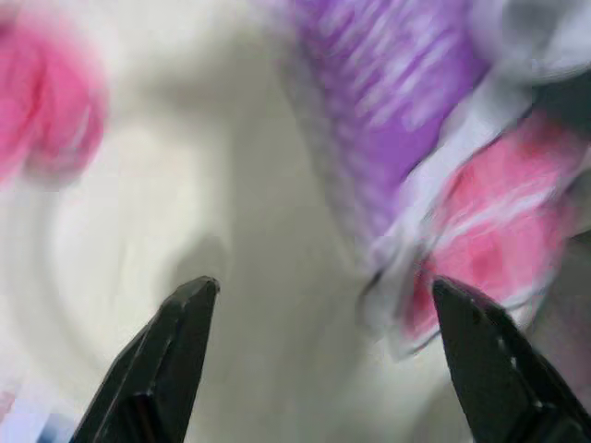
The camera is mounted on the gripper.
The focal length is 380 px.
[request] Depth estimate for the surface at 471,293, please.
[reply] 0.095 meters
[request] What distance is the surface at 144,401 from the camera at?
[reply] 0.066 meters
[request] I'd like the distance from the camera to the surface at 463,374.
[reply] 0.092 meters
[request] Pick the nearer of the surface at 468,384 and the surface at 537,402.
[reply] the surface at 537,402
